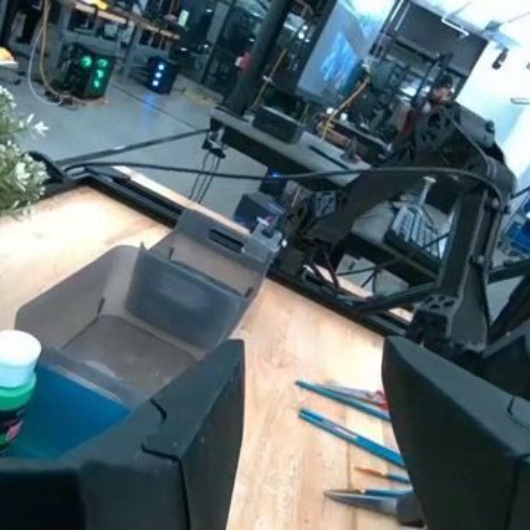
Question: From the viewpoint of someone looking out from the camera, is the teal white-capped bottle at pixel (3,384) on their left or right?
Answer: left

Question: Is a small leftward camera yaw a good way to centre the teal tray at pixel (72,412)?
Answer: yes

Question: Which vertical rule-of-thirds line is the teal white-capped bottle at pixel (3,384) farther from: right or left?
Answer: right

